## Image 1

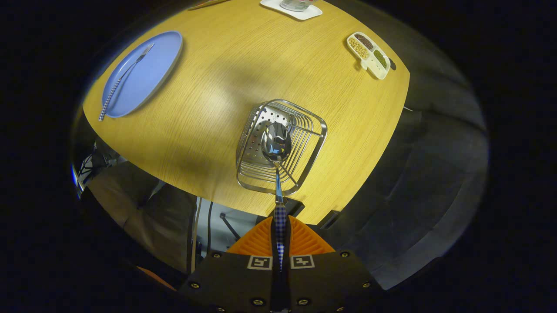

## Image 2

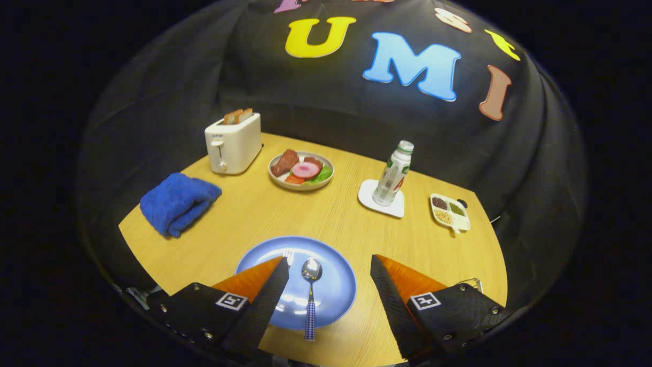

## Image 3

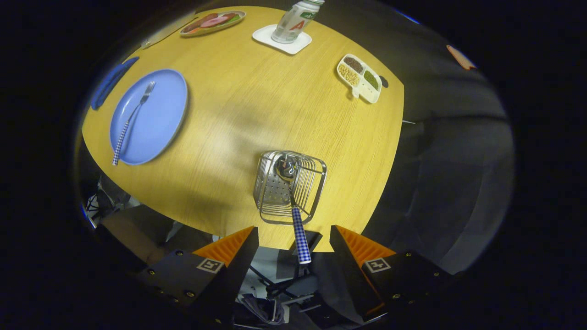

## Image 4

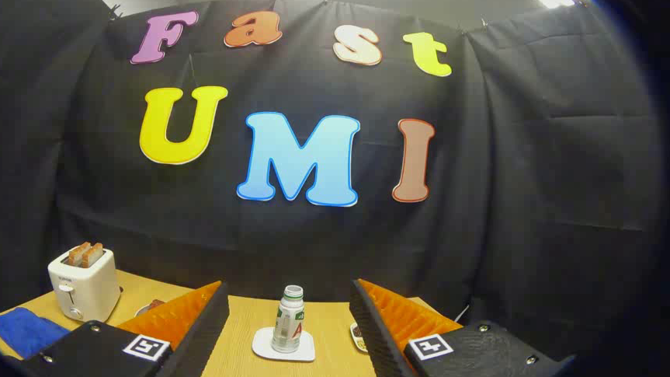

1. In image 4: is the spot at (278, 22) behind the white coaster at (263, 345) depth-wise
yes
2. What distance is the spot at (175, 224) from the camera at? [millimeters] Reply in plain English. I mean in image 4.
Approximately 676mm.
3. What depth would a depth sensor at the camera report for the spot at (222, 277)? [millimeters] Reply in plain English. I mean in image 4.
It's 706mm away.
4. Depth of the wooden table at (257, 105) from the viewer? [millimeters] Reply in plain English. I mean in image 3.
Approximately 248mm.
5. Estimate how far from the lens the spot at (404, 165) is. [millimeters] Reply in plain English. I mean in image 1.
That's 414mm.
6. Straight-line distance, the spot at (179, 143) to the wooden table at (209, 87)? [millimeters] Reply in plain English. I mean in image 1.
Approximately 117mm.
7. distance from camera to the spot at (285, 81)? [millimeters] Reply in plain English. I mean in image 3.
About 258mm.
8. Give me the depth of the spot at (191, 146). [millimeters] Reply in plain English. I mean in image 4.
Approximately 677mm.
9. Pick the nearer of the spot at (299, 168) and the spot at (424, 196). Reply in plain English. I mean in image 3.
The spot at (299, 168) is the nearer one.
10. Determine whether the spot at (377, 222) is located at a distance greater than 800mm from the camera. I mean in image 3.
no
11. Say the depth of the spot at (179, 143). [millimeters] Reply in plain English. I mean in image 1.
Depth: 194mm.
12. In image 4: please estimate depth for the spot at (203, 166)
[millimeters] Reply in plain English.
687mm or so.
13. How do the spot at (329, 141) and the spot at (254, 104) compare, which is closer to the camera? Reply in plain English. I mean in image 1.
That's the spot at (254, 104).
